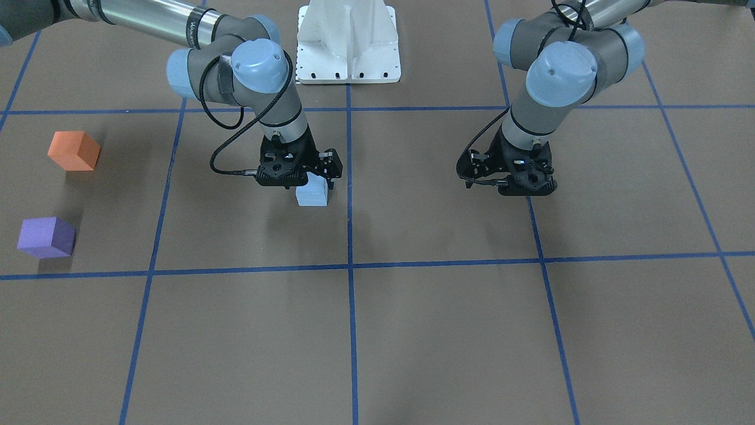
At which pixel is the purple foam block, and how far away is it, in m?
(39, 238), 0.764 m
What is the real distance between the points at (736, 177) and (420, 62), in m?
0.809
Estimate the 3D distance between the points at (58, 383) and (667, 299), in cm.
117.8
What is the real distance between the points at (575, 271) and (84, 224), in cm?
102.8
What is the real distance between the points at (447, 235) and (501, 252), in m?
0.117
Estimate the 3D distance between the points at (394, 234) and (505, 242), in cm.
24.1
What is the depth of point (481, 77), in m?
1.061
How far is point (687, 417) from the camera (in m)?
0.750
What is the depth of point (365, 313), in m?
0.795
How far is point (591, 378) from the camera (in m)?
0.761
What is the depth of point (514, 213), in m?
0.903
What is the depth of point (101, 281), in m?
0.794
